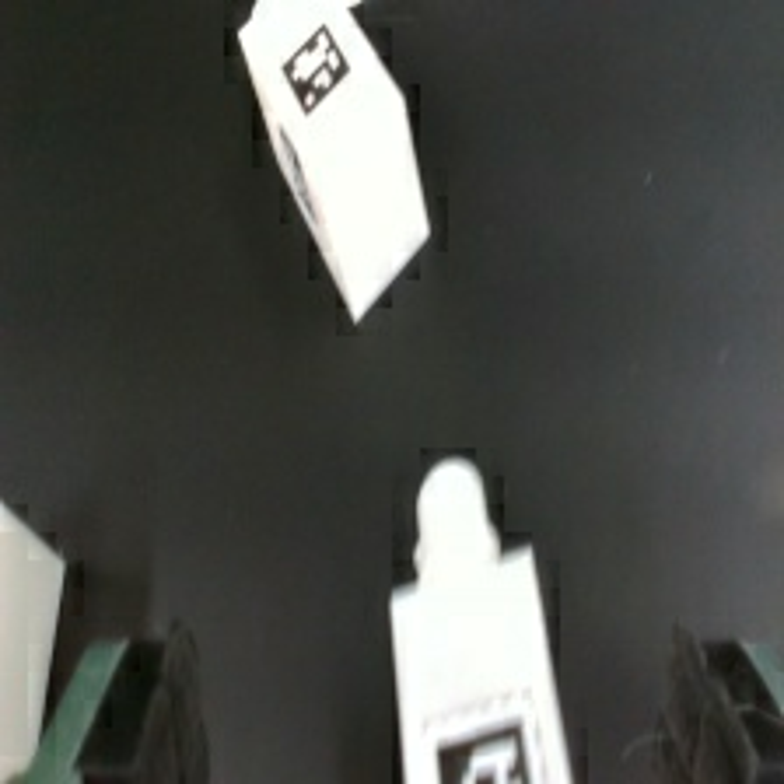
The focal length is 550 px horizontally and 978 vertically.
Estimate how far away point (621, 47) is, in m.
0.23
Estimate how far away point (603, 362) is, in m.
0.19
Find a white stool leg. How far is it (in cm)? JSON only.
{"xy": [474, 652], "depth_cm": 13.5}
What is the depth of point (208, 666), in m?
0.18
